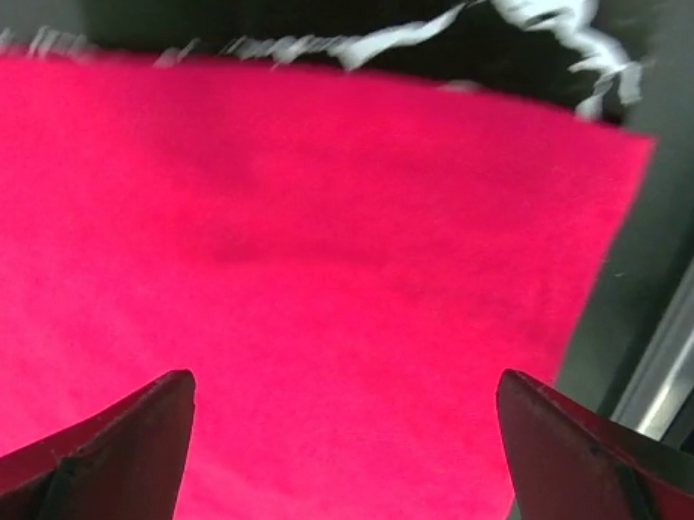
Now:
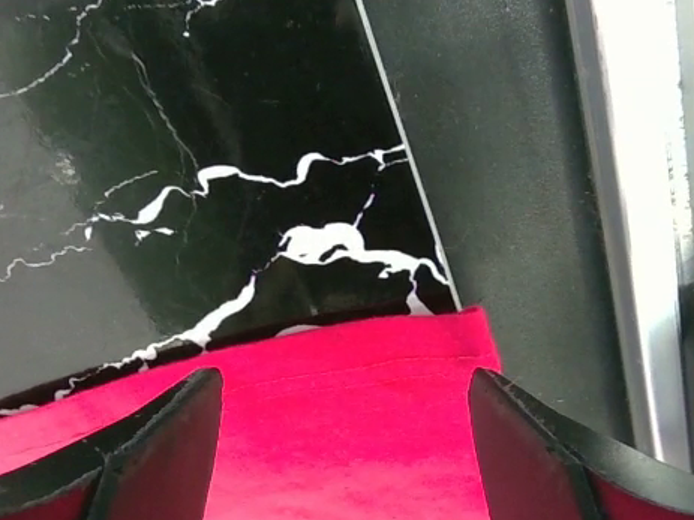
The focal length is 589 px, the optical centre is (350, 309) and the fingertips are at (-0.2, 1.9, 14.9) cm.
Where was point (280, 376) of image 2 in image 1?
[418, 132]
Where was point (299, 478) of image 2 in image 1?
[366, 250]
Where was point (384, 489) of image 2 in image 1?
[438, 290]
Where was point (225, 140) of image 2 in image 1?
out of view
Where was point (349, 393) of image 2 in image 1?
[474, 178]
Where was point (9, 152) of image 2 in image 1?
out of view
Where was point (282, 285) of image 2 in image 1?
[471, 33]
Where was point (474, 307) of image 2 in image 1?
[644, 135]
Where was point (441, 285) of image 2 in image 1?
[620, 104]
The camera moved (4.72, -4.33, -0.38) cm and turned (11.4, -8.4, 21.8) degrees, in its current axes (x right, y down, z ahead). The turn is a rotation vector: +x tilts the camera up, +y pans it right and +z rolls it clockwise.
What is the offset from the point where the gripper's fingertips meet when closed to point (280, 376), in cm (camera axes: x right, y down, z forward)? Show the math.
In image 1: (418, 132)
Lens distortion: small
With the camera's turn undone = (418, 132) rotated by (-11.4, 8.4, -21.8) degrees = (453, 221)
Parallax in x = 453 − 280 = 173 px
Pixels from centre = 453 − 350 = 103 px
Depth = (focal length × move right − pixels from centre × move ahead) / parallax = (589 × 4.72 − 103 × (-0.38)) / 173 = (2780.08 − (-39.14)) / 173 = 2819.22 / 173 = 16.3 cm
Right of the camera = (x − centre x) × depth / focal length = (280 − 350) × 16.3 / 589 = -1.9 cm
Down from the camera = (y − centre y) × depth / focal length = (376 − 309) × 16.3 / 589 = 1.9 cm
From the fingertips = (right, down, depth) − fingertips = (-1.9, 1.9, 16.3) − (-0.2, 1.9, 14.9) = (-1.7, 0.0, 1.4) cm
Between the fingers? maybe
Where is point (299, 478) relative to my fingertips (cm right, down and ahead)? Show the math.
In image 1: (366, 250)
Lens distortion: small
With the camera's turn undone = (366, 250) rotated by (-11.4, 8.4, -21.8) degrees = (450, 347)
Parallax in x = 450 − 299 = 151 px
Pixels from centre = 450 − 350 = 100 px
Depth = (focal length × move right − pixels from centre × move ahead) / parallax = (589 × 4.72 − 100 × (-0.38)) / 151 = (2780.08 − (-38)) / 151 = 2818.08 / 151 = 18.7 cm
Right of the camera = (x − centre x) × depth / focal length = (299 − 350) × 18.7 / 589 = -1.6 cm
Down from the camera = (y − centre y) × depth / focal length = (478 − 309) × 18.7 / 589 = 5.4 cm
From the fingertips = (right, down, depth) − fingertips = (-1.6, 5.4, 18.7) − (-0.2, 1.9, 14.9) = (-1.4, 3.5, 3.8) cm
Between the fingers? no
